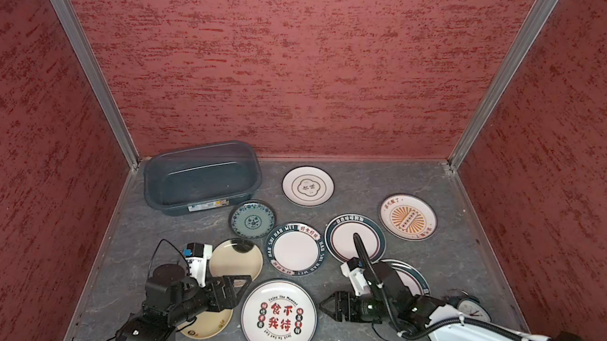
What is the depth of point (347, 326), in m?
0.863
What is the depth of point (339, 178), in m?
1.194
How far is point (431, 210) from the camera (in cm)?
109.0
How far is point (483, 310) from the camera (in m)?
0.845
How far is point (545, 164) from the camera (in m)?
0.865
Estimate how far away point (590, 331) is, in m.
0.732
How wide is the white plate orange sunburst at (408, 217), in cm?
19.3
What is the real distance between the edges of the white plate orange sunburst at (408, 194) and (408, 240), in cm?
16.9
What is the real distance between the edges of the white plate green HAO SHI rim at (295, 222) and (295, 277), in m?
0.178
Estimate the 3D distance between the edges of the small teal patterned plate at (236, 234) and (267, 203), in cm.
14.6
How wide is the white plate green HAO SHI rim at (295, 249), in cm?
18.4
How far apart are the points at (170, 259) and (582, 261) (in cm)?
102.7
